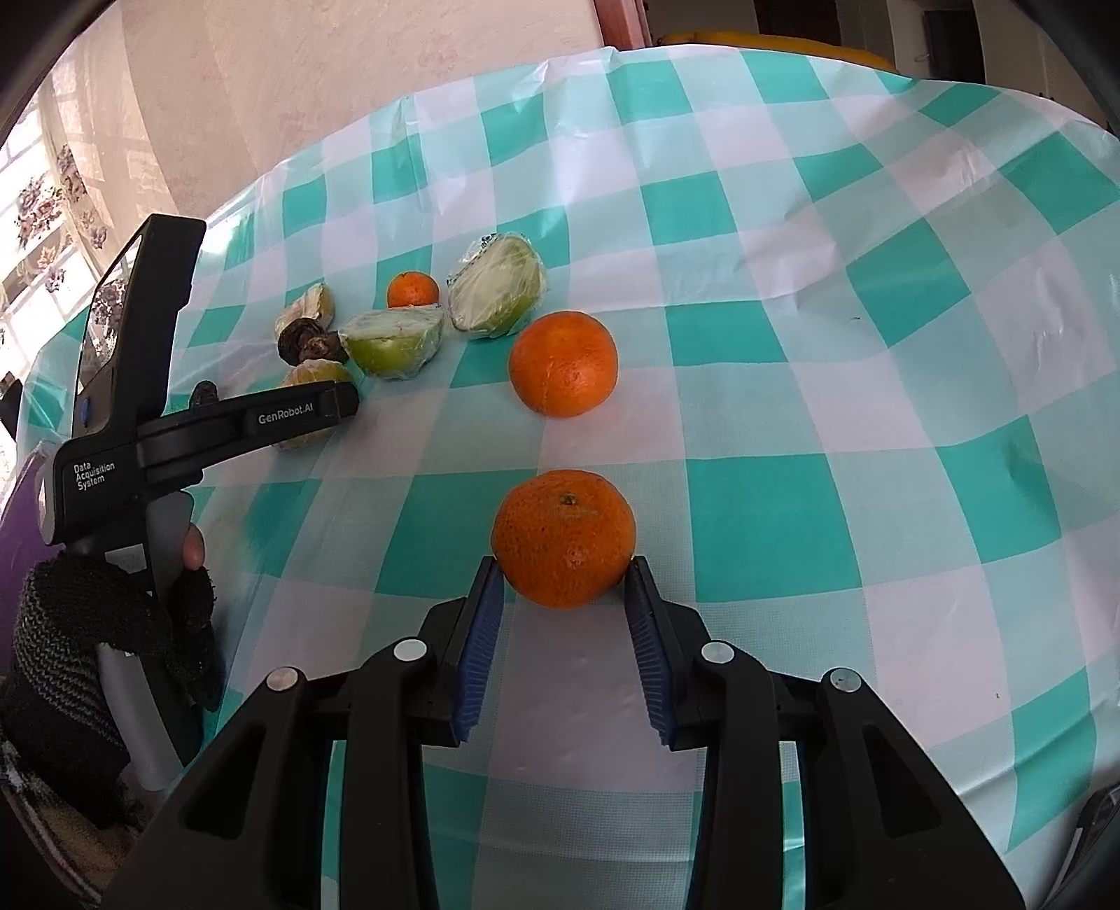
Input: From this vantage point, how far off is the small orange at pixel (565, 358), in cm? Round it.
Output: about 16 cm
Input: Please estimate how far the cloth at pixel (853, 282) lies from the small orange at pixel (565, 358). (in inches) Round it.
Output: about 6 in
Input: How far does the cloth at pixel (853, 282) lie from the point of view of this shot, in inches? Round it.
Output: about 7 in
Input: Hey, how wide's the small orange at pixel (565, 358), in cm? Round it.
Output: about 4 cm
